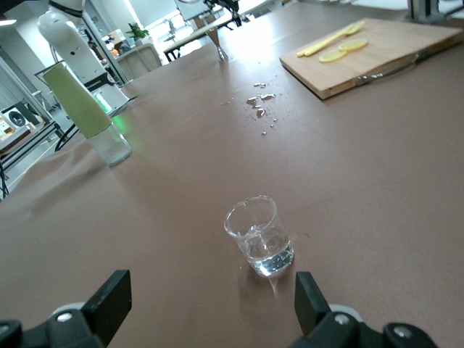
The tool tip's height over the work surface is 9 cm.
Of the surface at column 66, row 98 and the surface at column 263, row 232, the surface at column 263, row 232 is lower.
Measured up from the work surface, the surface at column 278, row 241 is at 3 cm.
